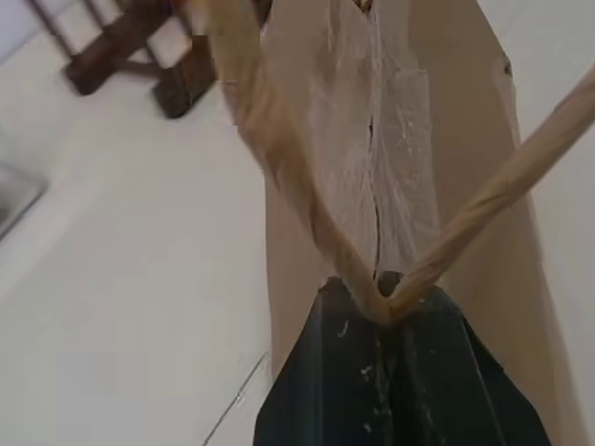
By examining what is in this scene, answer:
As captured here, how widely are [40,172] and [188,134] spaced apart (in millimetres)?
116

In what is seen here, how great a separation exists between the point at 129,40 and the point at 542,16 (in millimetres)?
302

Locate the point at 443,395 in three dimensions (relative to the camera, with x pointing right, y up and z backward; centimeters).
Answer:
(1.6, -2.0, -6.2)

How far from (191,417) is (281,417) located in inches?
8.59

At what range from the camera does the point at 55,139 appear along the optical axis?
427 mm

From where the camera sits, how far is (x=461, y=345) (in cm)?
6.8

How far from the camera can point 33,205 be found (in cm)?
39.1

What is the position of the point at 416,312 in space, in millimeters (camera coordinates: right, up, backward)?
(16, -12, -73)

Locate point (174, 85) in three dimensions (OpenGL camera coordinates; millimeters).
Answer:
(-83, 94, -388)

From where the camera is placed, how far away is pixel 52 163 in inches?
16.21

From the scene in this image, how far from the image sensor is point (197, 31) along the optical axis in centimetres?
43.4

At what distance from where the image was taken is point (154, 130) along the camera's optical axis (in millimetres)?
397

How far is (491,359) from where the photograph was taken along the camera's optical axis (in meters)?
0.068

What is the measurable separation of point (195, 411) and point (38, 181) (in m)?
0.228

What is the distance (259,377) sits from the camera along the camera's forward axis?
264 mm

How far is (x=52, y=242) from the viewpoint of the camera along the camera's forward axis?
364 millimetres

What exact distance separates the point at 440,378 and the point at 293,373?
1.8cm

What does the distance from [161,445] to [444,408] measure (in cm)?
23.1
